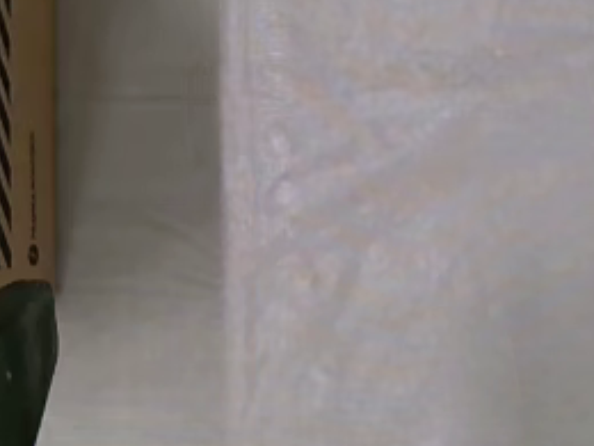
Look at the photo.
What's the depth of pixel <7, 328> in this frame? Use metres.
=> It's roughly 0.093m from the lens.
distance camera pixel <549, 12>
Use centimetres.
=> 32.0cm or so.
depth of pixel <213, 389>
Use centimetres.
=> About 33.7cm from the camera.
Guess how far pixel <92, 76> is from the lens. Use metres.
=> It's 0.345m away.
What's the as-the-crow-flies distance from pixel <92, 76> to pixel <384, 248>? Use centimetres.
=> Best guess: 13.2cm.
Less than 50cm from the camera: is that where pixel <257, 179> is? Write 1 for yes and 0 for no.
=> 1
